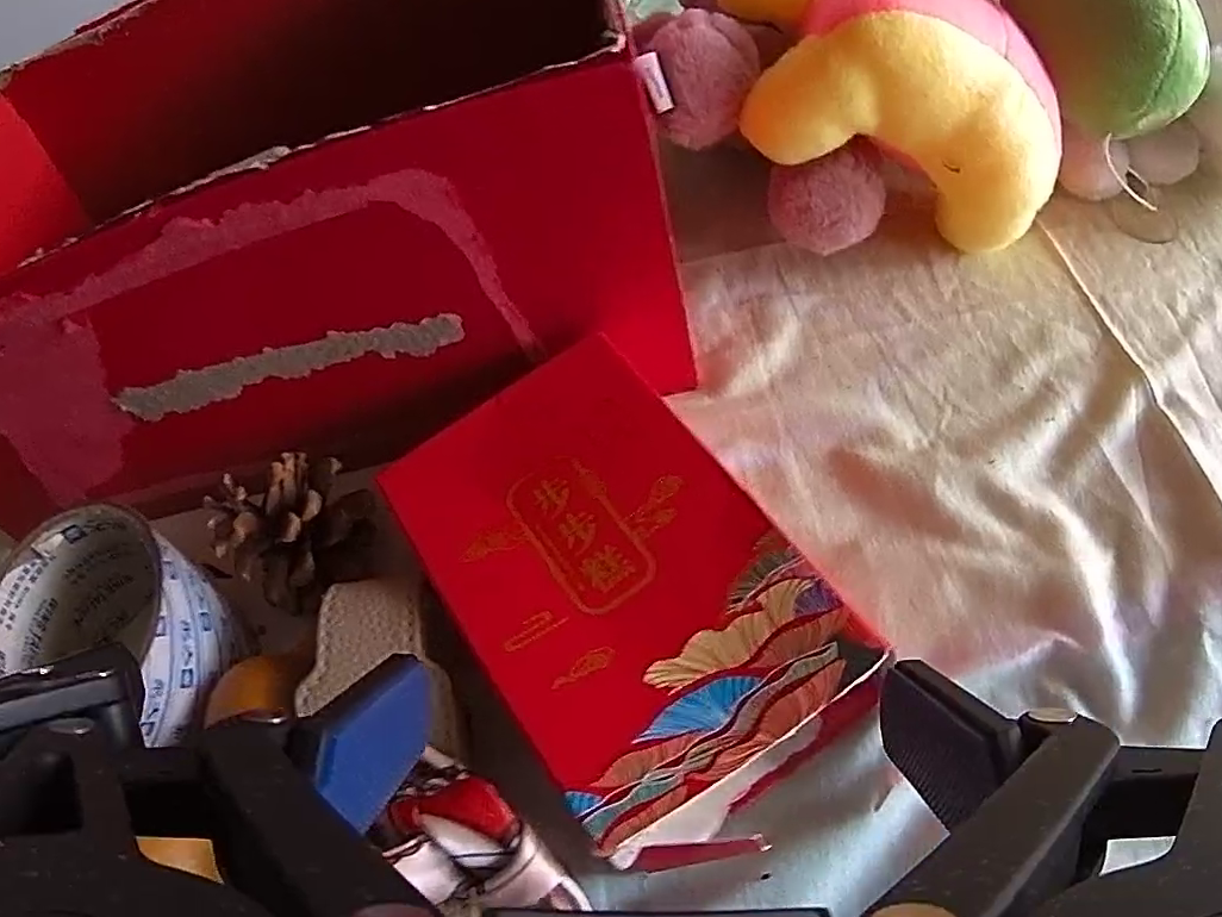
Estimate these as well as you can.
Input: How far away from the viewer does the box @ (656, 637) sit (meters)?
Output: Around 0.184 meters
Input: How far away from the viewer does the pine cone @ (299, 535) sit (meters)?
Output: Around 0.240 meters
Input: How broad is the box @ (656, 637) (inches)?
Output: Around 2.7 inches
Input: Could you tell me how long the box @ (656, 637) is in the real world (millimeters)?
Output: Around 114 millimeters
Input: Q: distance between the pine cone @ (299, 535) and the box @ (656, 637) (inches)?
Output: Around 4.6 inches
